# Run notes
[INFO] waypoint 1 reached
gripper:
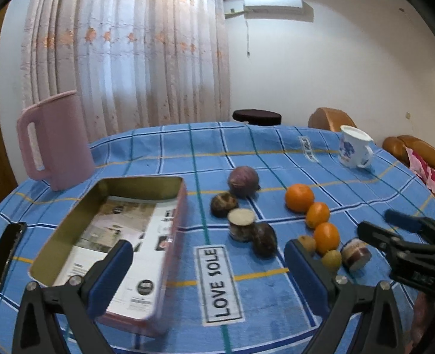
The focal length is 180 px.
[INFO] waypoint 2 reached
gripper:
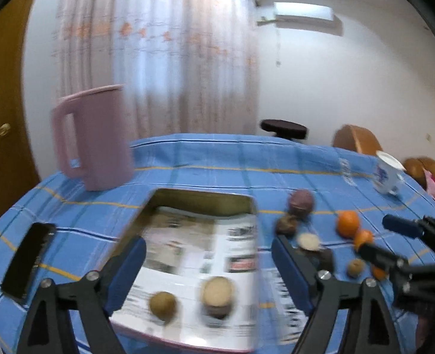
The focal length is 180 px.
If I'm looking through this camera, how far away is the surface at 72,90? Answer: 588 mm
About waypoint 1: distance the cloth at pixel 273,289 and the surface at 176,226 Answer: 120 mm
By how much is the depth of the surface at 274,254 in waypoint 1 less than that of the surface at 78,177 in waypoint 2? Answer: 100 mm
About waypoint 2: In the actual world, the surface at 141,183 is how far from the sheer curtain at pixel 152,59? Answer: 1059 mm
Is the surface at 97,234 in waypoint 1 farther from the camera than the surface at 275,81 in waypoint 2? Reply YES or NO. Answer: NO
